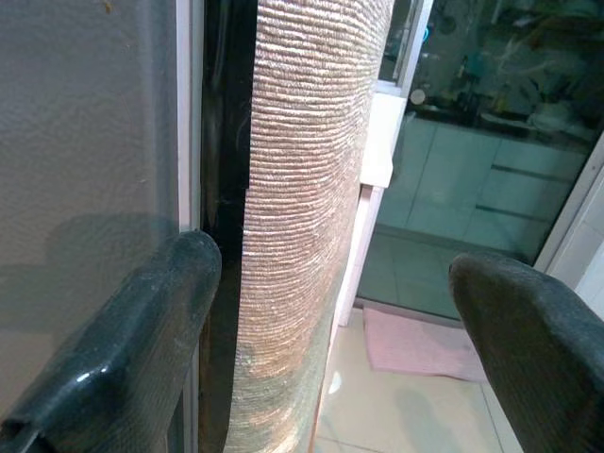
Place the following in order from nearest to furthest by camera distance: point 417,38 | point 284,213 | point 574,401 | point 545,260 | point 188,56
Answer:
point 574,401, point 188,56, point 284,213, point 417,38, point 545,260

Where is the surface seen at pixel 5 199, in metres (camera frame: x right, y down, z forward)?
(-0.077, -0.008, 0.098)

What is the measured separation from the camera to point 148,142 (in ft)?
0.301

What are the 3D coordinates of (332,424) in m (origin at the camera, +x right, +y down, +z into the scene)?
(0.072, 0.515, 1.015)

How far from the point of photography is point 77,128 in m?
0.089

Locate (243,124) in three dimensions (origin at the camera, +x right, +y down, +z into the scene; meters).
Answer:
(-0.014, -0.024, 0.088)

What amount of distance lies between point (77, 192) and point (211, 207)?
0.034m

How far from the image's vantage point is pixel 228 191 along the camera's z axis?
3.76 inches

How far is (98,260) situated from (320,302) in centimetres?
7.6

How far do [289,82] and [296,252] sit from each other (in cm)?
4.8

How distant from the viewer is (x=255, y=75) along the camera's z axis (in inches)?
3.27

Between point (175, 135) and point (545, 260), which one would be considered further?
point (545, 260)

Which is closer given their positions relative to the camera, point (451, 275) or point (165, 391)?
point (165, 391)

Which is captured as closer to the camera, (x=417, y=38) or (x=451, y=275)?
(x=451, y=275)

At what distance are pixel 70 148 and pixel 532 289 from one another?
0.347 feet

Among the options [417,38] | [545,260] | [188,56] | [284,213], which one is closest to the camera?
[188,56]

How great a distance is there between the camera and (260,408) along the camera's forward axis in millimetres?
144

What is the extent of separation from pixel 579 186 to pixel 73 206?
1.333 m

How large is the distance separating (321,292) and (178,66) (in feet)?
0.289

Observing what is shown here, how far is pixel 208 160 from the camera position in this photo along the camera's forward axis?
0.305ft

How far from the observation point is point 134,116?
89mm

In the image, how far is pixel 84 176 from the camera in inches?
3.75

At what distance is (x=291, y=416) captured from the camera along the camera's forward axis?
0.554ft
